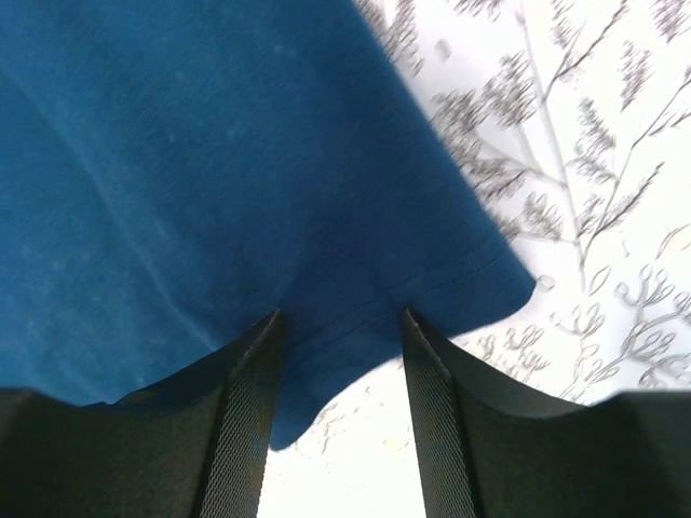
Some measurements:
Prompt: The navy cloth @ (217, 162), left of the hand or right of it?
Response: Left

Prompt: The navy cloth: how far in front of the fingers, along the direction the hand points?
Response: Approx. 2.8 cm

